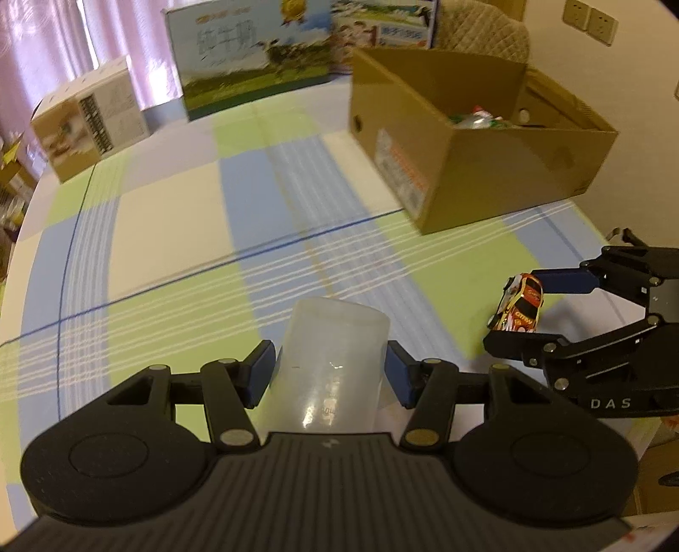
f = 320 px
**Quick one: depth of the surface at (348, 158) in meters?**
0.387

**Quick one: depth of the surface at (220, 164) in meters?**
0.380

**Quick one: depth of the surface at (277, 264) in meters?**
0.293

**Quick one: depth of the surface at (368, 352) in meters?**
0.138

